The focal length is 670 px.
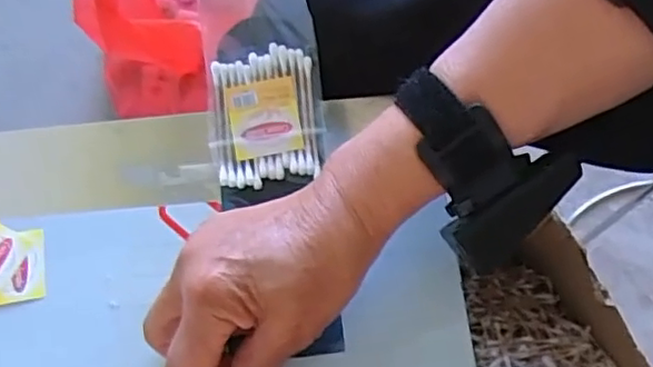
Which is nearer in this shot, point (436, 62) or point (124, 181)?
point (436, 62)

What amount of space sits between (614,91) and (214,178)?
8.30 inches

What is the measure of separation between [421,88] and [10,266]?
242 millimetres

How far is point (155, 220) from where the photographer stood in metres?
0.372

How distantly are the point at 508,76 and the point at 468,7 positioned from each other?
4.06 inches

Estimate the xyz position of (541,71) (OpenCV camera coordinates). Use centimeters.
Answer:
(9.1, -4.8, 28.5)

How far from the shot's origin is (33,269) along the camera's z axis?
36.3 centimetres

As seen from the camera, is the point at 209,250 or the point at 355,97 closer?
the point at 209,250

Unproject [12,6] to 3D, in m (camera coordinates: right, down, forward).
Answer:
(-0.482, -0.272, 1.002)

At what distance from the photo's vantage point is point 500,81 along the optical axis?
0.288 meters

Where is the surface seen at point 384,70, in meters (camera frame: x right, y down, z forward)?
(0.034, -0.066, 0.390)

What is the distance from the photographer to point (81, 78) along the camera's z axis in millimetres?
946

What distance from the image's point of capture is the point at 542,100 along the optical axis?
29.1 cm

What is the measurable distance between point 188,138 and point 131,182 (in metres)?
0.041

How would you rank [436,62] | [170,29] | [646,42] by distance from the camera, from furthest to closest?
[170,29]
[436,62]
[646,42]

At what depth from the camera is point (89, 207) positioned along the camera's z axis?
0.377 m

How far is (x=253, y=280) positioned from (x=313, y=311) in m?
0.031

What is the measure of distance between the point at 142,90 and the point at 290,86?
502 millimetres

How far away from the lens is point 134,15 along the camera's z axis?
0.778 meters

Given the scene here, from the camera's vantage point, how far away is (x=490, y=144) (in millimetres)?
296

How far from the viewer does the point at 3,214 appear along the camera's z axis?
0.374 m

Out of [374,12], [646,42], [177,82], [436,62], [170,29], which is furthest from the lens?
[177,82]
